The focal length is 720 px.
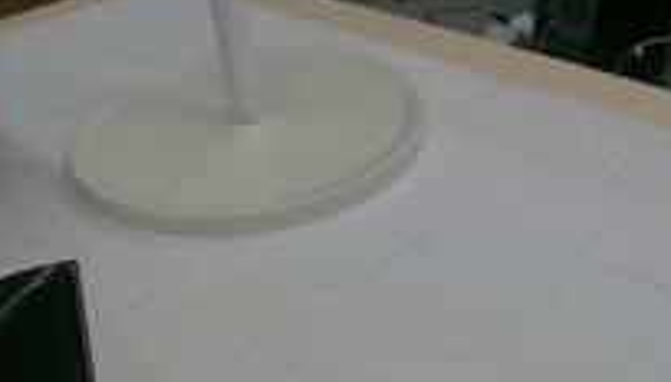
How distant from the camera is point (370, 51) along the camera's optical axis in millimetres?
534

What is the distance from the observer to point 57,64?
0.556m

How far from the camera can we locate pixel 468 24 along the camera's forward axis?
2345mm

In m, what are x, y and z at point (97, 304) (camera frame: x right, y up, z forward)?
(-0.104, -0.050, 0.311)

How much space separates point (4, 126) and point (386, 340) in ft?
1.046

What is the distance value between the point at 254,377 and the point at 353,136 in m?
0.171

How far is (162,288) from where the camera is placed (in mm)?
316

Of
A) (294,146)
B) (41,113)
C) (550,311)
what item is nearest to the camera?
(550,311)

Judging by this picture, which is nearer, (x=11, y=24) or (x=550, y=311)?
(x=550, y=311)

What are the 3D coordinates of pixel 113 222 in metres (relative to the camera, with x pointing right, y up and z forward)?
(-0.112, -0.016, 0.365)

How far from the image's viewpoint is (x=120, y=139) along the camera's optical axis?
0.419 metres

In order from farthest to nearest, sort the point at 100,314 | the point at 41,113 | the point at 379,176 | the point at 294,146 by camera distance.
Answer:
the point at 41,113 > the point at 294,146 > the point at 379,176 > the point at 100,314

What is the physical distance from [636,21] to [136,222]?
1.632 meters

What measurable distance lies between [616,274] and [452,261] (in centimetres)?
7.0

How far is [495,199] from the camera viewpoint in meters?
0.356

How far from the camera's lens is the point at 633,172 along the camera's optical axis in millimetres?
366

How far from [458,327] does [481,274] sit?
0.035m

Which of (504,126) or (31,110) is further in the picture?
(31,110)

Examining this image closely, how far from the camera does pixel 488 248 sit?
32.2 centimetres

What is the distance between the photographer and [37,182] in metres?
0.406

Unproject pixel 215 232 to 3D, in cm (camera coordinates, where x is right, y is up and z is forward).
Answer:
(-5.8, -2.0, 34.6)

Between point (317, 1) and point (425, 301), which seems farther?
point (317, 1)

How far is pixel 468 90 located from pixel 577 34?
1.346m
